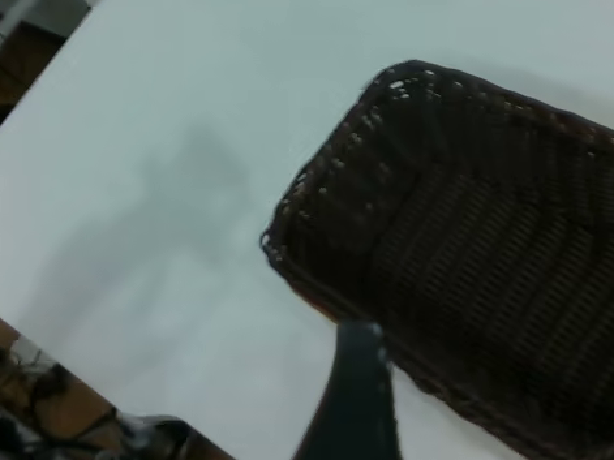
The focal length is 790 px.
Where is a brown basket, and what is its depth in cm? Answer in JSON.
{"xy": [519, 243], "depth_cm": 62.7}
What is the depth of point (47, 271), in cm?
82.6
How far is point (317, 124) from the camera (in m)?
0.793
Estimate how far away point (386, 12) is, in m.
0.836
